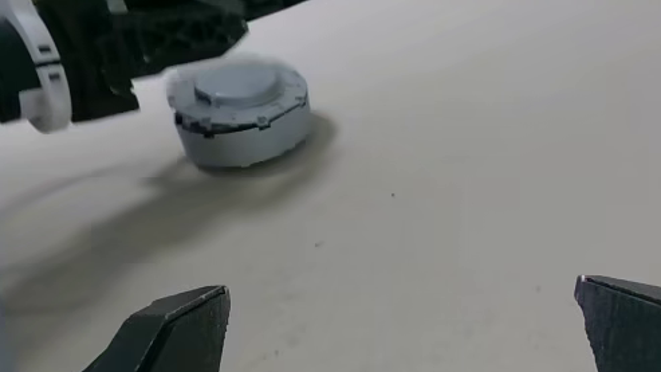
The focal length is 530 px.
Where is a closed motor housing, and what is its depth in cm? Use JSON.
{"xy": [243, 114], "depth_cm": 31.4}
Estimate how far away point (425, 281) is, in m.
0.25
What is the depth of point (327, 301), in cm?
24.8
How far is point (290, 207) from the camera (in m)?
0.31
